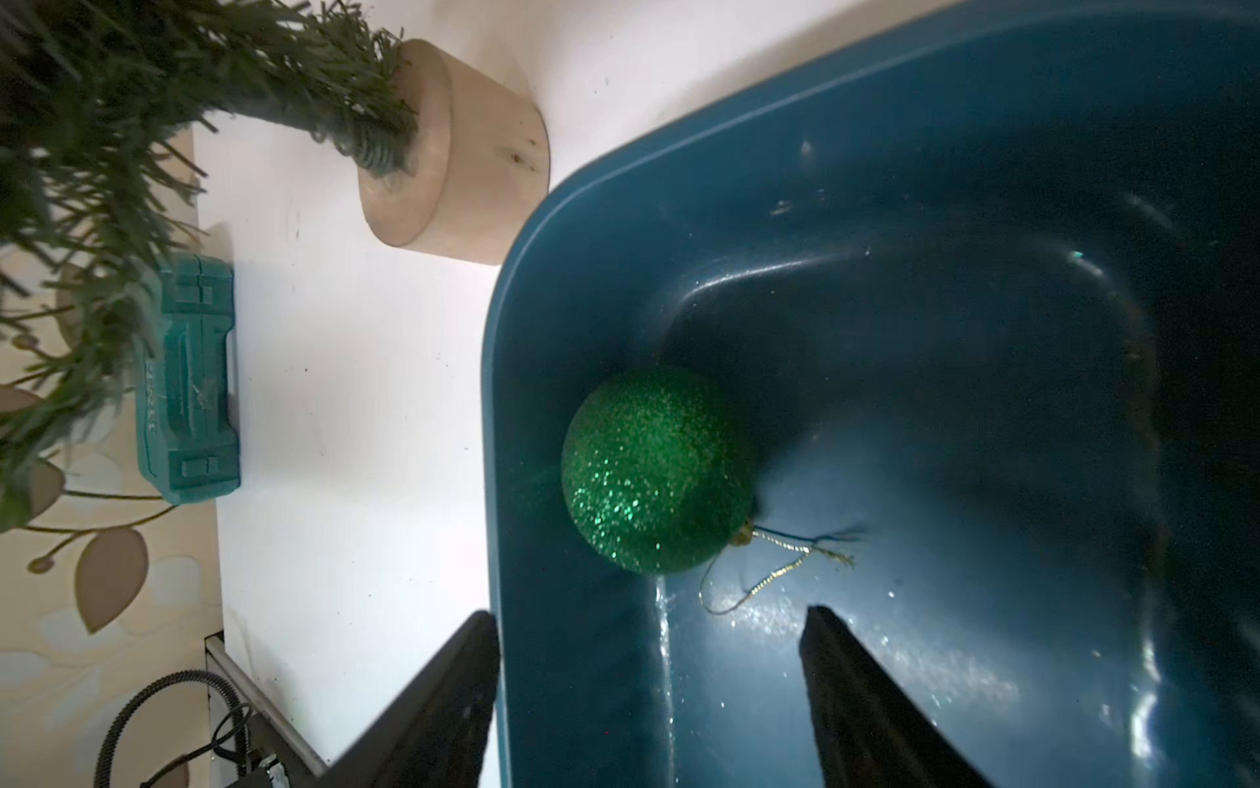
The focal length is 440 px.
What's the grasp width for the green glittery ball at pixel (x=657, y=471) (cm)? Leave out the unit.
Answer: 5.3
